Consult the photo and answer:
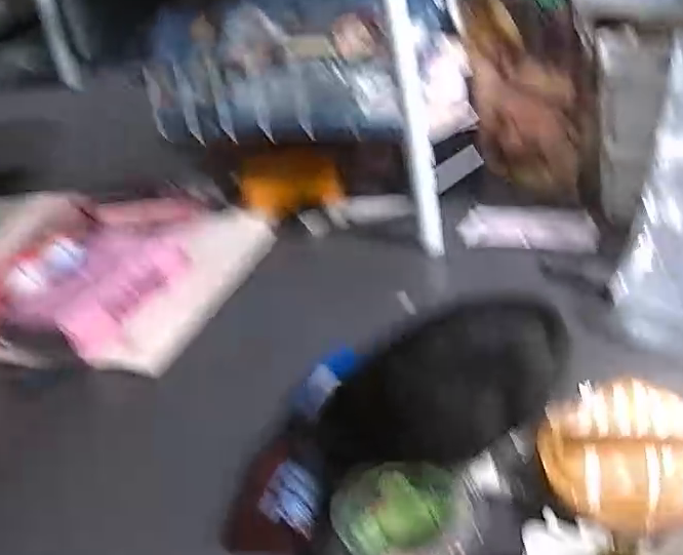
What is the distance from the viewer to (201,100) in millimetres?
479

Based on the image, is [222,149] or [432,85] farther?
[222,149]

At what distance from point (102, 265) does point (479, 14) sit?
0.298m

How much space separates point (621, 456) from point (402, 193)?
0.322 metres

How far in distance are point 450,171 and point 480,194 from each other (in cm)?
4.2

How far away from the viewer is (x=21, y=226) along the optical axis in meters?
0.431

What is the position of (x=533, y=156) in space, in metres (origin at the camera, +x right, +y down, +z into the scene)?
(0.131, -0.090, 0.424)

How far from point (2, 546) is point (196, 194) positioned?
0.334 metres

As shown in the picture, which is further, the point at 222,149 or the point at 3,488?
the point at 222,149

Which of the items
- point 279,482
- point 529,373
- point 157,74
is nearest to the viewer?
point 529,373

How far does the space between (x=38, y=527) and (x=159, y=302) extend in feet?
0.598

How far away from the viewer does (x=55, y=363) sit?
1.204 feet

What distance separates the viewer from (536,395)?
7.57 inches

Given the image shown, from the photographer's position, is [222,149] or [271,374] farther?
[222,149]

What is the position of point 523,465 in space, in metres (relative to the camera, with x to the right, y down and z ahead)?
(0.069, 0.068, 0.223)

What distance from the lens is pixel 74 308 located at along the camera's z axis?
354mm

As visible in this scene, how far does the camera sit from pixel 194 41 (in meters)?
0.489

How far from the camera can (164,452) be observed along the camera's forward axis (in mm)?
274

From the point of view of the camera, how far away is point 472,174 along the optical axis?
0.460 metres

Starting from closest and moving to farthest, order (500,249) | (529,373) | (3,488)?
(529,373) → (3,488) → (500,249)

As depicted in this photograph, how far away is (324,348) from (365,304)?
0.045 metres

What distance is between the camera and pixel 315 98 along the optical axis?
414mm

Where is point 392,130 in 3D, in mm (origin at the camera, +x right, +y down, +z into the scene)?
(31, -94, 395)
